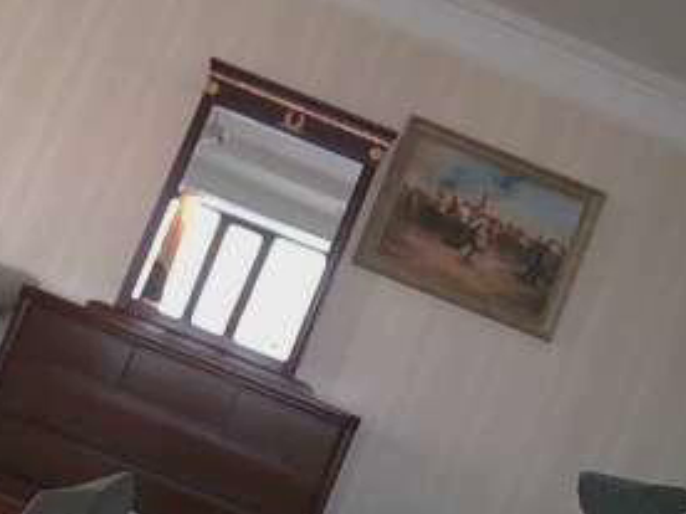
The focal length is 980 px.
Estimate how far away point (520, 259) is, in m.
3.73
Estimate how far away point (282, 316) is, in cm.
363.8
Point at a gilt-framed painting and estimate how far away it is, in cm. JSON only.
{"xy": [480, 229], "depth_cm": 372.8}
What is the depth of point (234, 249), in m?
3.65
